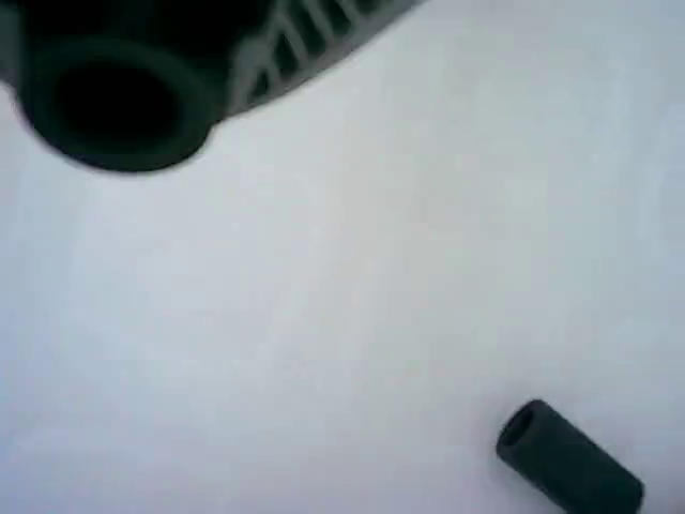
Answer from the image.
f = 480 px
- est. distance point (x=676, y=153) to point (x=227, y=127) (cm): 25
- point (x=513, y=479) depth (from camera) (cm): 28
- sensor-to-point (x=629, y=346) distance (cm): 28
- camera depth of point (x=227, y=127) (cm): 28
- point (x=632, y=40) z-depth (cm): 27
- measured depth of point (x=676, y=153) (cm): 27
